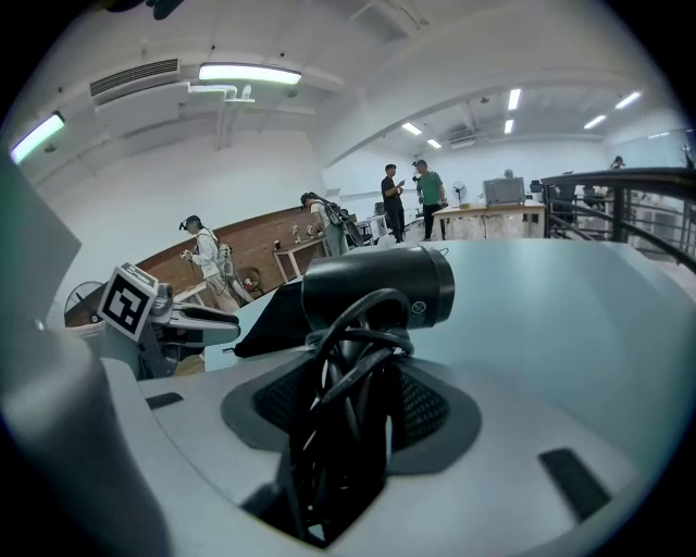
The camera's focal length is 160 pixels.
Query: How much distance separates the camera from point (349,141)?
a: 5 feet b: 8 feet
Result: b
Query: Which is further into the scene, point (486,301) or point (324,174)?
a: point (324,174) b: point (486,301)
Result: a
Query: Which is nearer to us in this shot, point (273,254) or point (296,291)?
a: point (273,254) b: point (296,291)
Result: b
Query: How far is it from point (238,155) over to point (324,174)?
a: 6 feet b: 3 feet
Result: a
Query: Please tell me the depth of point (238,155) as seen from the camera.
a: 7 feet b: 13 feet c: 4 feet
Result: a
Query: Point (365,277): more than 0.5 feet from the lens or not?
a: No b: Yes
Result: a
